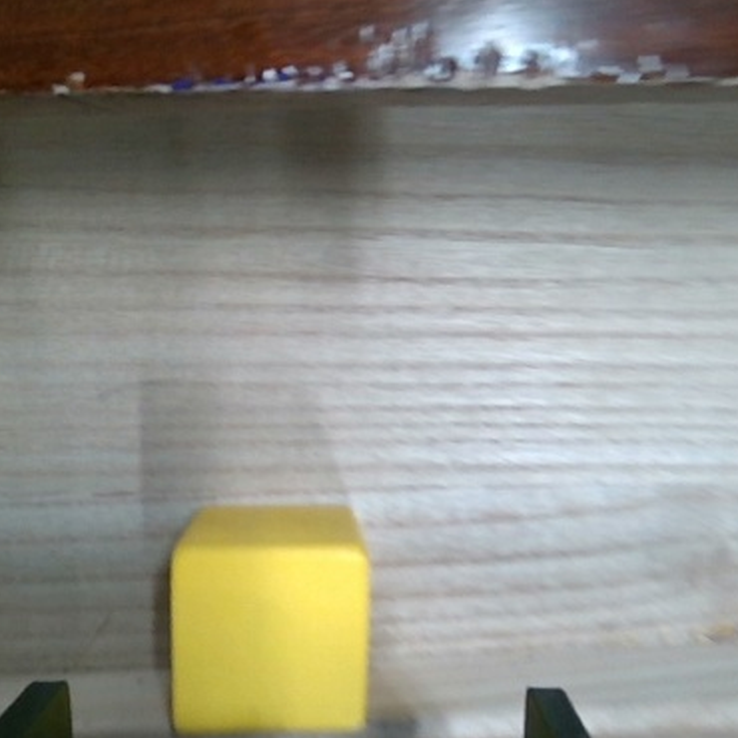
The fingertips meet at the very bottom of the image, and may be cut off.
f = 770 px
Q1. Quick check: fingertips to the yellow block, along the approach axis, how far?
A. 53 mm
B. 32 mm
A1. B.

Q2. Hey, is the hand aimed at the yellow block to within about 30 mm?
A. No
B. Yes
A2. B.

